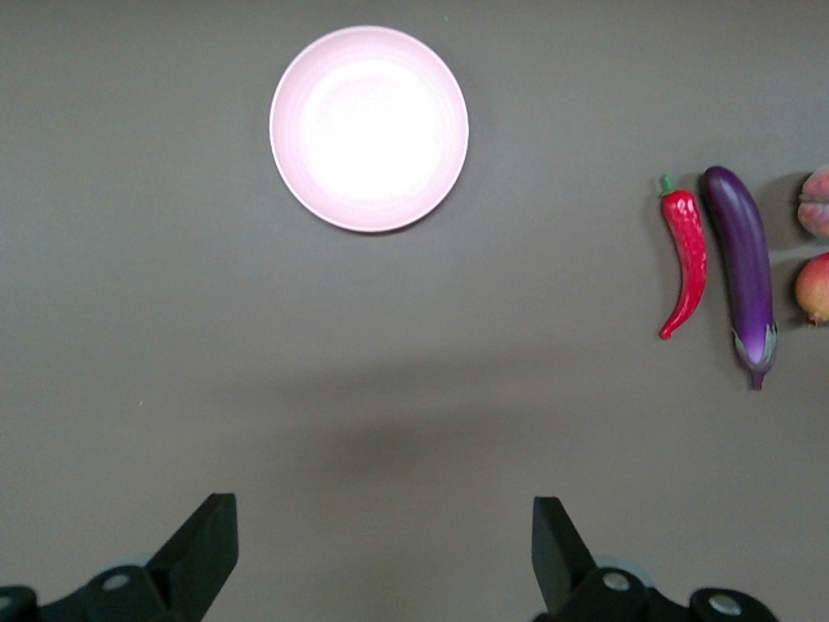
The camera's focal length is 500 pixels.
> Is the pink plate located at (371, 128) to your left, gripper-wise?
yes
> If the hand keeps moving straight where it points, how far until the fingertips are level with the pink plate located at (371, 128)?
369 mm
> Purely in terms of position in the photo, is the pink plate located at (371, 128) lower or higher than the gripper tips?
higher
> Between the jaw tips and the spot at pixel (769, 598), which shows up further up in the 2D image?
the jaw tips
